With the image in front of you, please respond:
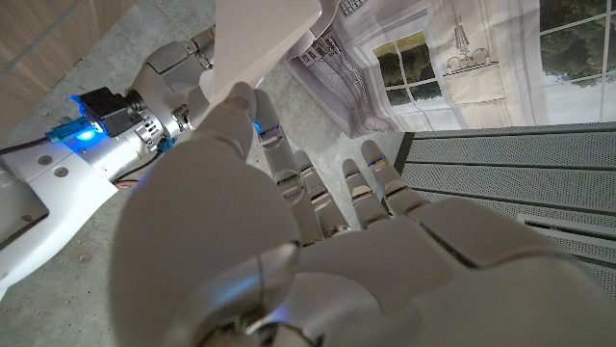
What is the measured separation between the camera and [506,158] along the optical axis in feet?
3.886

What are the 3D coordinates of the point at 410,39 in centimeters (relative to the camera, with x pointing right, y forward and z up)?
(27.5, 55.1, 33.1)

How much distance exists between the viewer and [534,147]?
112.7cm

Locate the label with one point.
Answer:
[265, 40]

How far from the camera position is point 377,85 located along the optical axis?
73.1cm

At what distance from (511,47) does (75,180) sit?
0.711 meters

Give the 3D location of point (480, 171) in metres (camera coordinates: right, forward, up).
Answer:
(1.022, 1.235, 0.043)

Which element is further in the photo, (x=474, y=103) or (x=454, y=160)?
(x=454, y=160)

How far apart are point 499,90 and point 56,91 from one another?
1.093m

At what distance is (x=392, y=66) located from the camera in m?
0.648

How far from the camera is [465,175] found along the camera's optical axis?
1273mm

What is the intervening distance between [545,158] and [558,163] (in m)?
0.051

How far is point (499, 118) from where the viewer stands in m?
0.589

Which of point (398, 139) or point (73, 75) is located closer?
point (73, 75)

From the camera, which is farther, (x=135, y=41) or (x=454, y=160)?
(x=454, y=160)

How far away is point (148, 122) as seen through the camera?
22.7 cm

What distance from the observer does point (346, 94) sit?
0.902 metres

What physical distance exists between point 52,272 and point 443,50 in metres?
1.109
